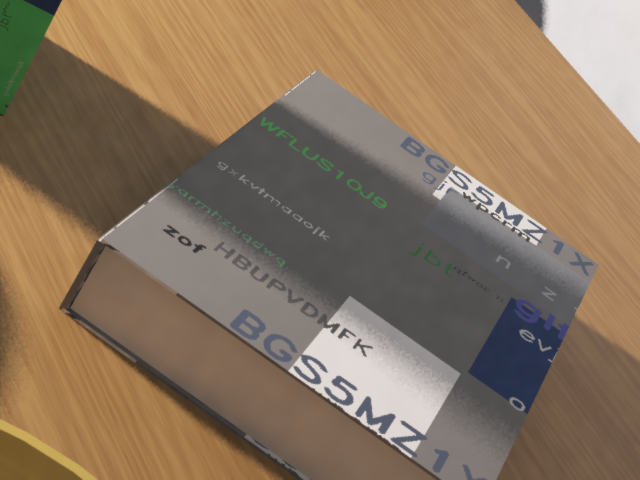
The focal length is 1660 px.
### Please tell me the depth of the point at (120, 471) as seen from the camera. (in meters)
~0.429 metres

### 1.2 metres: is the book located at (339, 296) farther than that from the camera? Answer yes or no.
no

### Which is closest to the camera between the point at (455, 185) and the point at (352, 254)?
the point at (352, 254)

### What depth does the camera see the point at (378, 175) at? (in meters)
~0.579 metres

### What's farther from the viewpoint: the point at (549, 130) or the point at (16, 55)?
the point at (549, 130)

### In this picture, how far from the camera is the point at (362, 201)? (in meters)
~0.557 metres

